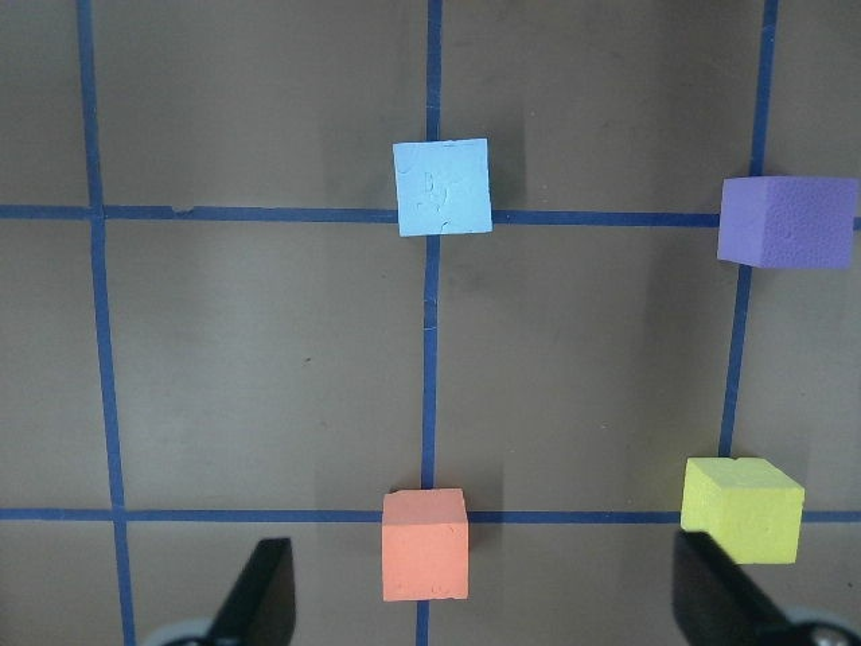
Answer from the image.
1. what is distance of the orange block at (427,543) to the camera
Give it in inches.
17.5
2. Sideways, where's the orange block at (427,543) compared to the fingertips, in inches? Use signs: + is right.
-0.7
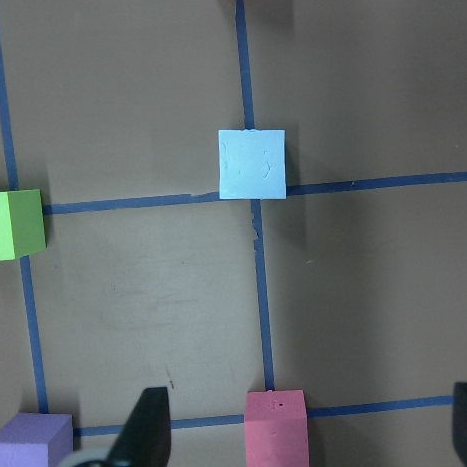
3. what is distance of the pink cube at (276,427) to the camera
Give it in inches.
17.2
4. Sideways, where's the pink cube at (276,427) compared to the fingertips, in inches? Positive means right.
-0.4
